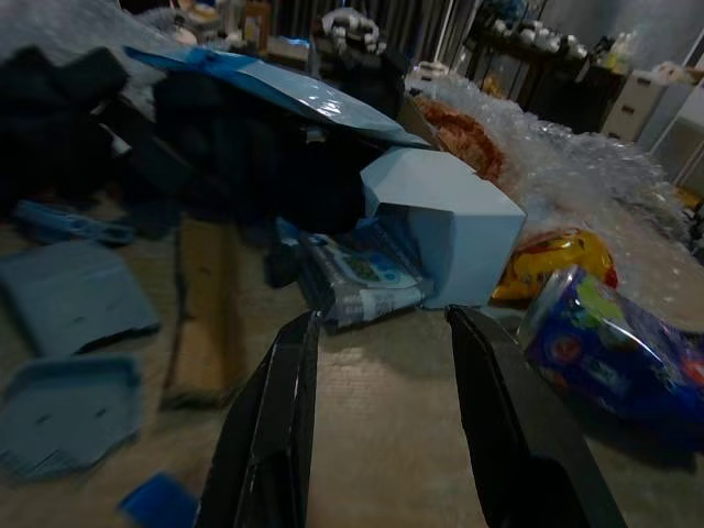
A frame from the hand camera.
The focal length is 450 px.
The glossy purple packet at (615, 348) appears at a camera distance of 20 centimetres.
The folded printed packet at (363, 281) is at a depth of 25 centimetres.
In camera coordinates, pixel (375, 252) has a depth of 28 centimetres.
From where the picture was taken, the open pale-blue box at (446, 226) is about 24 centimetres away.
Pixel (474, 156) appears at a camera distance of 38 centimetres.
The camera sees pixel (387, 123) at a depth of 28 centimetres.
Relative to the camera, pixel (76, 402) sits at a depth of 17 centimetres.
